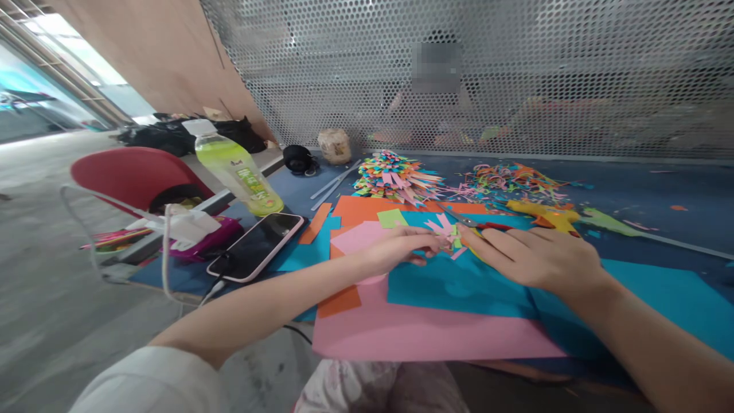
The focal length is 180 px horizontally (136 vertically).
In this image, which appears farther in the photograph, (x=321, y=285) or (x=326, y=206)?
(x=326, y=206)

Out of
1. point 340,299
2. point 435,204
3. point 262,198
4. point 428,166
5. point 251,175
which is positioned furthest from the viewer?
point 428,166

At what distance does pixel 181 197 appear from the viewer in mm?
867

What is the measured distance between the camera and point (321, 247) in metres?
0.29

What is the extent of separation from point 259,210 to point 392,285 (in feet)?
0.98

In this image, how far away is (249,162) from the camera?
0.946 ft

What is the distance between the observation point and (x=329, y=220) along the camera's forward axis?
34.8 centimetres

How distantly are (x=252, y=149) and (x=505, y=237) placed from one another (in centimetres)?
320.2

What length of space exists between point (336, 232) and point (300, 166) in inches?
11.90

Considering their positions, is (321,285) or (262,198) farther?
(262,198)

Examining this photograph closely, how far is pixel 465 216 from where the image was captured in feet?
1.11

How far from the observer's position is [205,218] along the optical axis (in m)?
0.29

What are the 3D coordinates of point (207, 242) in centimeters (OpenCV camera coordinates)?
(-26.4, 7.3, 29.1)

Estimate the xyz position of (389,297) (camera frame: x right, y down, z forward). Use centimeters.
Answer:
(2.4, 14.6, 22.2)

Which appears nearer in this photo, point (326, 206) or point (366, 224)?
point (366, 224)

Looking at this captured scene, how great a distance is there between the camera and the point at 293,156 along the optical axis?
19.34 inches

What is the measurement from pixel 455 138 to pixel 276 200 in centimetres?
61.0

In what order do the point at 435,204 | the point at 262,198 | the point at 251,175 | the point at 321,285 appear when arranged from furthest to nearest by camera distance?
the point at 435,204 > the point at 262,198 > the point at 251,175 > the point at 321,285

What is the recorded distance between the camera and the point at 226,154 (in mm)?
258

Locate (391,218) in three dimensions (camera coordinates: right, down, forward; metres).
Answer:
(0.040, 0.027, 0.343)

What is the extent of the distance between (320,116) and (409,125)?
28.8 cm

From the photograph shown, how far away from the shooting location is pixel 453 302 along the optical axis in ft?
0.70

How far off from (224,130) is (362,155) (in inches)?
109.66
